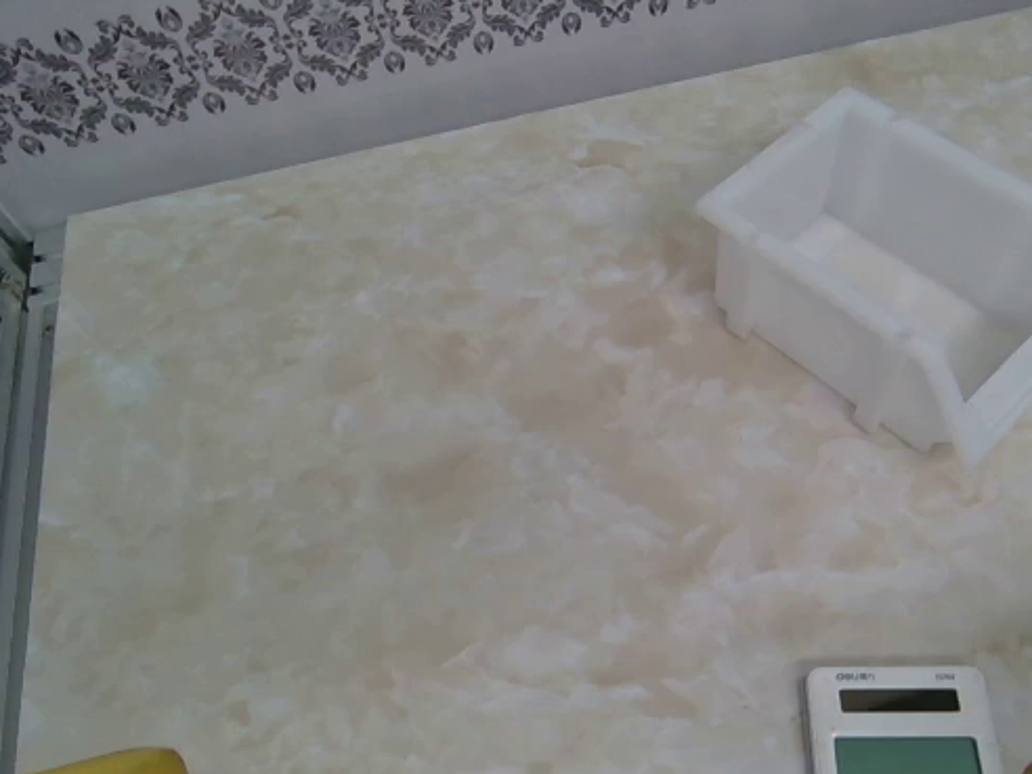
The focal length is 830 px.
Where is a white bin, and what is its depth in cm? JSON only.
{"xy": [923, 280], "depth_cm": 47.7}
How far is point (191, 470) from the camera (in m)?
0.456
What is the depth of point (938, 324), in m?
0.463
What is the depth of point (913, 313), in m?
0.467
